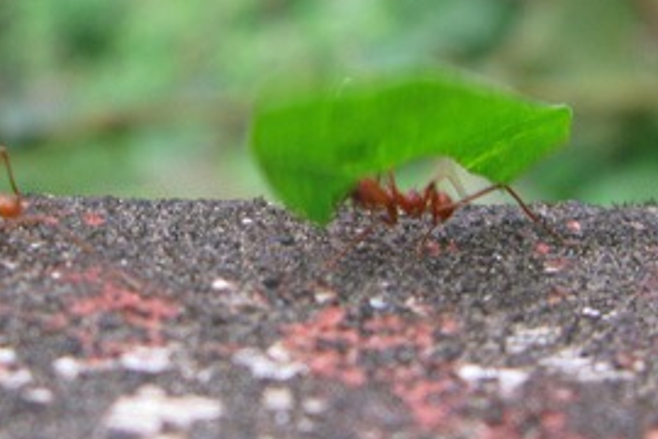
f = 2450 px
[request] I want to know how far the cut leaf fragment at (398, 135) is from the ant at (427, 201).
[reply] Roughly 2.5 cm
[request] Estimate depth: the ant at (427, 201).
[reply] Roughly 15.8 cm
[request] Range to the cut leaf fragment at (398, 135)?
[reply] Roughly 13.4 cm
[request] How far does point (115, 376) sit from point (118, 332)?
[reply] Roughly 0.6 cm
